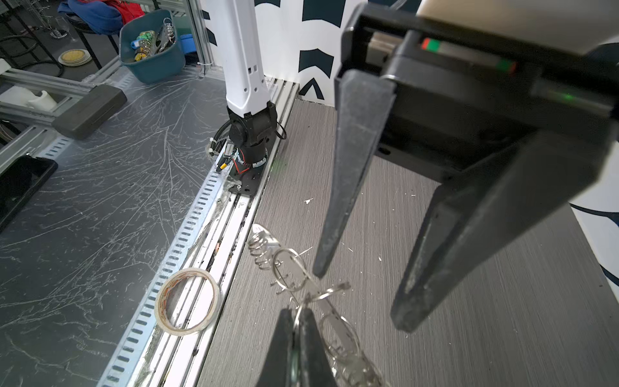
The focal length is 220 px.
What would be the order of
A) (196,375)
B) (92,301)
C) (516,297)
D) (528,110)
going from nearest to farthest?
(528,110) < (196,375) < (92,301) < (516,297)

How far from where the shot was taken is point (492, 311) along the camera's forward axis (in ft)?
1.25

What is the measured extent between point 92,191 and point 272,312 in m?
0.44

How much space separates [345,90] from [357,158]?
24mm

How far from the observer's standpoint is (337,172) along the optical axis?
86mm

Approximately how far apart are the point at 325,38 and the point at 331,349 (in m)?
0.65

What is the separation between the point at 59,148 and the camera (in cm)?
49.8

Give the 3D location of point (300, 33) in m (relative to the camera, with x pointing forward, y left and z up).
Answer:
(0.575, -0.015, 0.404)

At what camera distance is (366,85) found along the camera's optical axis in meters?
0.08

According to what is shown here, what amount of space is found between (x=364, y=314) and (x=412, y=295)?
1.047ft

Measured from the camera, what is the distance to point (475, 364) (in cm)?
34.1

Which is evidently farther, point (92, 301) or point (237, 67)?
point (92, 301)

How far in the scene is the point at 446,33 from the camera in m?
0.07

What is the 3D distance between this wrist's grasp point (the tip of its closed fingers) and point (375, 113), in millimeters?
85

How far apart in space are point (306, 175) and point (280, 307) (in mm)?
267

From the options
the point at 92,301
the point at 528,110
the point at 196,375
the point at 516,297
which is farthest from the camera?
the point at 516,297

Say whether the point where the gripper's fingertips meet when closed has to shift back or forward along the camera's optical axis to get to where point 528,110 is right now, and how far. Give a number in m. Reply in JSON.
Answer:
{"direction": "back", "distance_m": 0.029}

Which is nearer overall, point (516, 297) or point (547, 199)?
point (547, 199)

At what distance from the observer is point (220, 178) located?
18.98 inches

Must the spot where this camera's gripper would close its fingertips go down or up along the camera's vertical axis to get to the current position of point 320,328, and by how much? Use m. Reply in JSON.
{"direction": "down", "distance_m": 0.146}

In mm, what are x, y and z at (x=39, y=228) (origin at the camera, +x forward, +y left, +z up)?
(401, 476, -57)

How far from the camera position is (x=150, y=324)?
0.34 m

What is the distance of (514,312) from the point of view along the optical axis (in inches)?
15.11

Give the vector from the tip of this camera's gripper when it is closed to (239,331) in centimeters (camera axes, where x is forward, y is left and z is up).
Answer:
(24.9, 8.7, -15.0)

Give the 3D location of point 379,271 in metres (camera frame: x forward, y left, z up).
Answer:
(0.404, -0.158, -0.133)

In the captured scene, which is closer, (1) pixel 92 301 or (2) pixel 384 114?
(2) pixel 384 114

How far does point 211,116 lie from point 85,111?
286 millimetres
